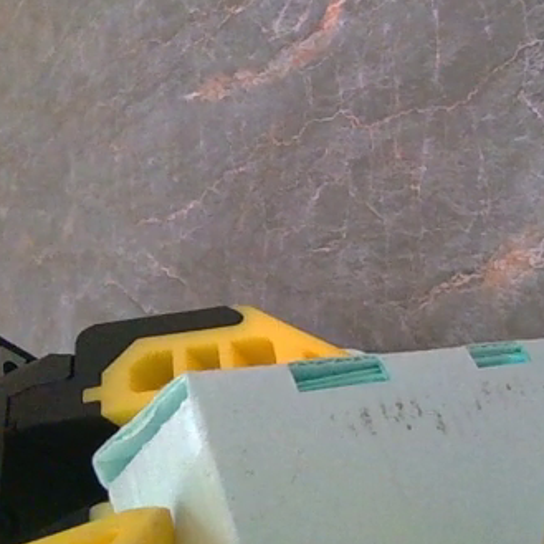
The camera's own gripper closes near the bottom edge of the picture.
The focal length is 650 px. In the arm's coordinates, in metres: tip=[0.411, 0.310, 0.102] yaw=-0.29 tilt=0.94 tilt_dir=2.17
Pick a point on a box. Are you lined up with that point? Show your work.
Box: at (402, 529)
Spot straight below the gripper: (361, 535)
Gap right in the image: about 0.004 m
Gap up in the image: about 0.001 m
Image right, in the arm's axes = (cos(yaw), sin(yaw)) = (cos(-0.29), sin(-0.29)) = (0.958, -0.286)
Image up, in the arm's axes = (-sin(yaw), cos(yaw)) = (0.286, 0.958)
Move = gap right * image right + gap up * image up = 0.004 * (0.958, -0.286) + 0.001 * (0.286, 0.958) = (0.004, 0.000) m
New position = tip + move = (0.411, 0.310) + (0.004, 0.000) = (0.415, 0.310) m
Length of the move = sqrt(0.004^2 + 0.000^2) = 0.004 m
Lined up (within 0.02 m)? 0.004 < 0.02, so yes
